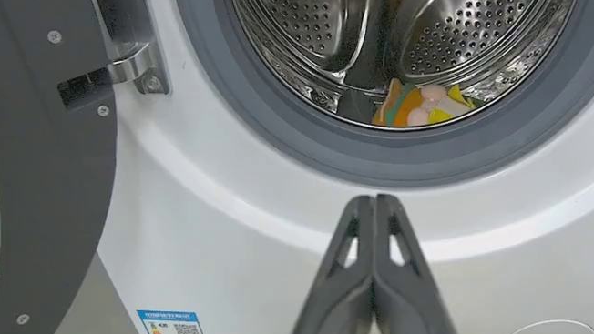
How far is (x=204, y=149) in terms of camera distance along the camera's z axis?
423mm

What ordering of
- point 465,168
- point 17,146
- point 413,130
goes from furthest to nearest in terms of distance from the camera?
point 413,130 > point 465,168 > point 17,146

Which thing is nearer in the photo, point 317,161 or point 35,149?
point 35,149

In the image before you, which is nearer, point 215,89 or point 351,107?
point 215,89

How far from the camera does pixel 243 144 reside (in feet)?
1.361

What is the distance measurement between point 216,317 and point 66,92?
310 mm

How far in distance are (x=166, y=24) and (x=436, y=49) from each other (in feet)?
0.784

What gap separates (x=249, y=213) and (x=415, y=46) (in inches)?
9.07

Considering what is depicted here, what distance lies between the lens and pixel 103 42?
327mm

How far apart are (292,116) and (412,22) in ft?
0.479

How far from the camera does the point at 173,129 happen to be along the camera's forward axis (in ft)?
1.364

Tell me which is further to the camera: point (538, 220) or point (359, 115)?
point (359, 115)

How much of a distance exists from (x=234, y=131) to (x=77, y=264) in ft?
0.513

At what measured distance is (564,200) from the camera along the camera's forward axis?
1.244 ft

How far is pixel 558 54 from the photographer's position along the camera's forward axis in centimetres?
34.2

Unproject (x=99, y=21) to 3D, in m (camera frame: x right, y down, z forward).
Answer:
(-0.141, -0.105, 0.355)

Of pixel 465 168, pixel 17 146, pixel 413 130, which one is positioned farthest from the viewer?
pixel 413 130

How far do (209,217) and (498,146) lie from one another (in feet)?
0.904

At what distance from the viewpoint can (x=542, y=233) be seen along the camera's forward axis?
1.268 ft

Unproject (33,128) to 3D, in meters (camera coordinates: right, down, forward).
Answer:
(-0.161, -0.023, 0.307)

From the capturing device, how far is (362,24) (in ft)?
1.413

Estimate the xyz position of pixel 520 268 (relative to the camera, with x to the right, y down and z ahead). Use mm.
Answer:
(222, 103, 415)

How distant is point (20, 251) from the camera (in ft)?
1.059
